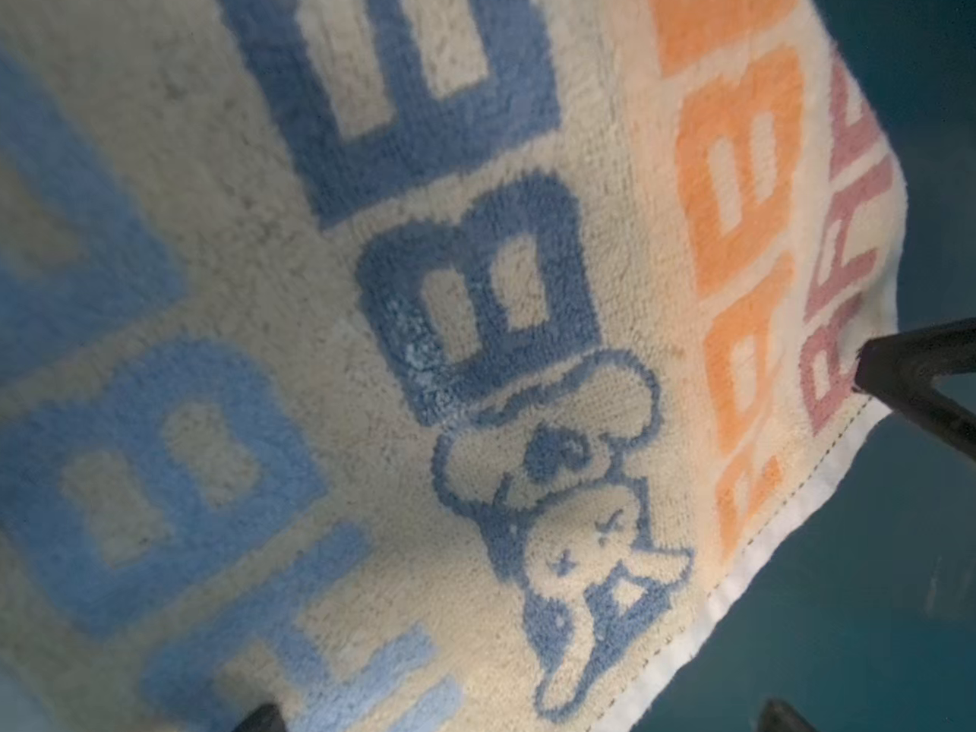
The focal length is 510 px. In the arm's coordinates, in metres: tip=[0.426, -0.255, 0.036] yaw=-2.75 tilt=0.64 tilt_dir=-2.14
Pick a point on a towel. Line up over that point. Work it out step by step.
Towel: at (348, 271)
Going straight down, the gripper lands at: (466, 640)
Gap right in the image ≈ -0.024 m
Gap up in the image ≈ 0.071 m
Image right, in the arm's axes = (cos(yaw), sin(yaw)) = (cos(-2.75), sin(-2.75)) = (-0.924, -0.382)
Image up, in the arm's axes = (-sin(yaw), cos(yaw)) = (0.382, -0.924)
Move = gap right · image right + gap up · image up = -0.024 · (-0.924, -0.382) + 0.071 · (0.382, -0.924) = (0.049, -0.056) m
New position = tip + move = (0.426, -0.255) + (0.049, -0.056) = (0.475, -0.311) m
Length of the move = √(0.049² + (-0.056)²) = 0.074 m
Already lined up (within 0.02 m)? 0.074 ≥ 0.02, so no
